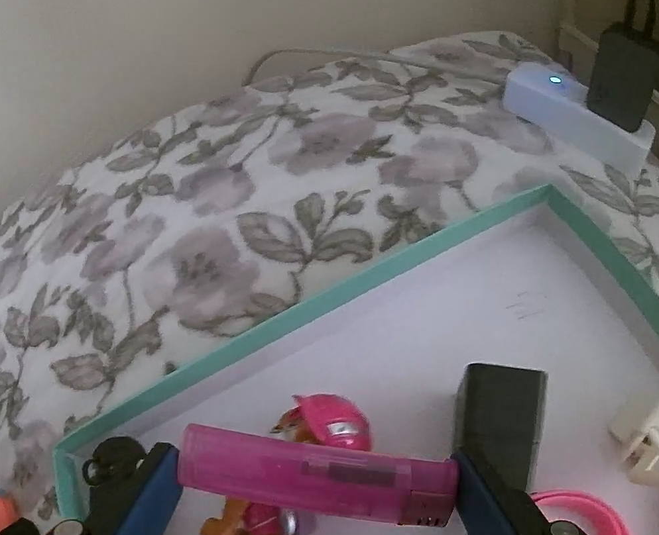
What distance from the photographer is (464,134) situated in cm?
26.6

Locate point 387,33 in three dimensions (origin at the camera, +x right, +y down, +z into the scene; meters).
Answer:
(0.062, -0.250, 0.377)

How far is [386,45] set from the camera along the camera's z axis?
0.39m

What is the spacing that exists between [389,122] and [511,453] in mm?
239

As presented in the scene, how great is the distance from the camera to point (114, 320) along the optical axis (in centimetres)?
22.7

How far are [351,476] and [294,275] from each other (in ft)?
0.45

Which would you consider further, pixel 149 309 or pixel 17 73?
pixel 17 73

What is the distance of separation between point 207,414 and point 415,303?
0.375 ft

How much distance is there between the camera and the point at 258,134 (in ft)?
0.99

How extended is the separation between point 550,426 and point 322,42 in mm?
385

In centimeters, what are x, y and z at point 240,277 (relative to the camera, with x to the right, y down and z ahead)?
(-4.9, 0.5, 22.5)

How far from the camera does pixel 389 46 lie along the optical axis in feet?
1.28

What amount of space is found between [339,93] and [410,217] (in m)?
0.15

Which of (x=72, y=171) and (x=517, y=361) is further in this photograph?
(x=72, y=171)

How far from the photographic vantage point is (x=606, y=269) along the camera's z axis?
17.5 cm

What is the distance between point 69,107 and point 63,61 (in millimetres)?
54

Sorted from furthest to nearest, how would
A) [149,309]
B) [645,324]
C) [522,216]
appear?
[149,309]
[522,216]
[645,324]

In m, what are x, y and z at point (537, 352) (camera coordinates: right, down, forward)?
(0.098, 0.036, 0.170)

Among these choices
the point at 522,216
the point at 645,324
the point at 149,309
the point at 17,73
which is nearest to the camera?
the point at 645,324

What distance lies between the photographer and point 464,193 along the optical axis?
0.23 meters

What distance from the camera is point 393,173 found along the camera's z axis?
0.25 meters

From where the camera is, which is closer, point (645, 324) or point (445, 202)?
point (645, 324)

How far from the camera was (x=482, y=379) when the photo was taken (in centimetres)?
12.9
